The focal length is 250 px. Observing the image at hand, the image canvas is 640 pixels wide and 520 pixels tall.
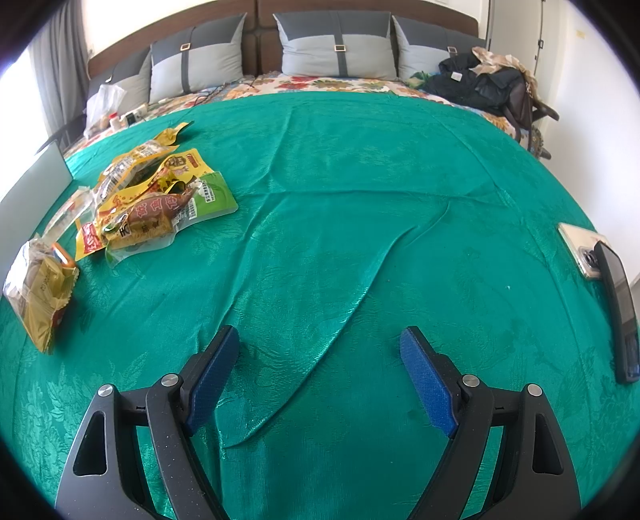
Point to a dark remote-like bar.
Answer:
(620, 316)

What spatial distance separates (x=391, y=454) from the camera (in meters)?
0.082

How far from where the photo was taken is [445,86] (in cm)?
74.0

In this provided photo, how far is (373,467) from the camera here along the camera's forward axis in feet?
0.258

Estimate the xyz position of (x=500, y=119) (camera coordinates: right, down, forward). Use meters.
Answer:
(0.769, -0.609, 0.682)

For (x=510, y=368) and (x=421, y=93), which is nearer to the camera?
(x=510, y=368)

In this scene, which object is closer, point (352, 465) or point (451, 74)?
point (352, 465)

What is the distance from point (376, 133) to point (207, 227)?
8.94 inches

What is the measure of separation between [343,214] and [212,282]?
0.100 meters

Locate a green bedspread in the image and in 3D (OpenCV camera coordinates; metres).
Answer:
(360, 208), at (0.033, -0.042, 0.178)

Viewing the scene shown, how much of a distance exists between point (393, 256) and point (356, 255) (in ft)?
0.079

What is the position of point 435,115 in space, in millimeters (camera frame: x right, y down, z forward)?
(215, -271, 348)

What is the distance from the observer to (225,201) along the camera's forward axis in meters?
0.174

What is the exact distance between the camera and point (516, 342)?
10.9 centimetres

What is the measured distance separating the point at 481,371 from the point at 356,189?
15.9 centimetres

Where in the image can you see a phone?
(578,250)

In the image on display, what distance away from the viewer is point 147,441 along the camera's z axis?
0.259 ft

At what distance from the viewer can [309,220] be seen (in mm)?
170

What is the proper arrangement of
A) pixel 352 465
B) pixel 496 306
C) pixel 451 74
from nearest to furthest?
1. pixel 352 465
2. pixel 496 306
3. pixel 451 74

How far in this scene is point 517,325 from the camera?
0.377 ft
